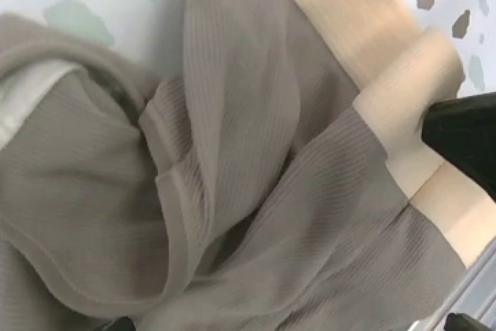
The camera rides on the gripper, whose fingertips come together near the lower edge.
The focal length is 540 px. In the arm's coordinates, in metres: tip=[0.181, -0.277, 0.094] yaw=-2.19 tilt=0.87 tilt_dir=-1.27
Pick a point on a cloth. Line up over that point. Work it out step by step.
Cloth: pixel (254, 203)
Spot straight below the gripper: (195, 275)
Offset right in the picture ≈ 0.019 m
Offset up in the picture ≈ 0.027 m
Picture right, in the arm's axes = (cos(yaw), sin(yaw)) = (cos(-2.19), sin(-2.19)) = (-0.580, -0.814)
Picture up, in the arm's axes = (-sin(yaw), cos(yaw)) = (0.814, -0.580)
Move = offset right · picture right + offset up · picture up = 0.019 · (-0.580, -0.814) + 0.027 · (0.814, -0.580) = (0.011, -0.031) m
Goal = tip + move = (0.181, -0.277) + (0.011, -0.031) = (0.192, -0.308) m
Length of the move = √(0.011² + (-0.031)²) = 0.033 m
Lined up to begin with (within 0.02 m)? 0.033 ≥ 0.02, so no
